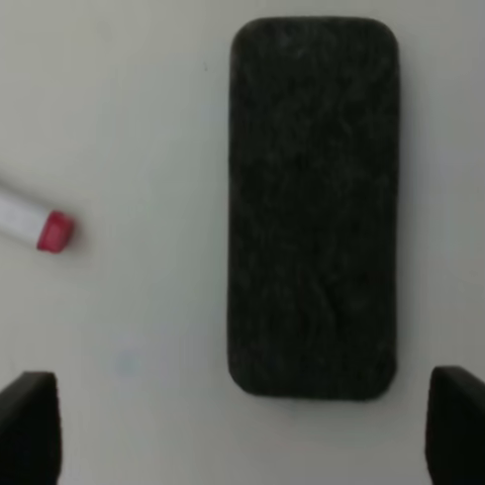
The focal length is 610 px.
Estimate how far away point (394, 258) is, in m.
0.186
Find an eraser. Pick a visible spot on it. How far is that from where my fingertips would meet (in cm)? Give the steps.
Where the fingertips would meet: at (247, 402), depth ≈ 12.0 cm
Eraser: at (314, 206), depth ≈ 18.3 cm
Ahead = object depth - fingertip depth = 18.3 - 12.0 = 6.3 cm
Right of the fingertips ≈ 2.3 cm
Down from the fingertips ≈ -4.3 cm
Total distance = √(ahead² + right² + down²) = √(6.3² + 2.3² + (-4.3)²) = 8.0 cm
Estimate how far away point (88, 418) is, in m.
0.199
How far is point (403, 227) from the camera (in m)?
0.194
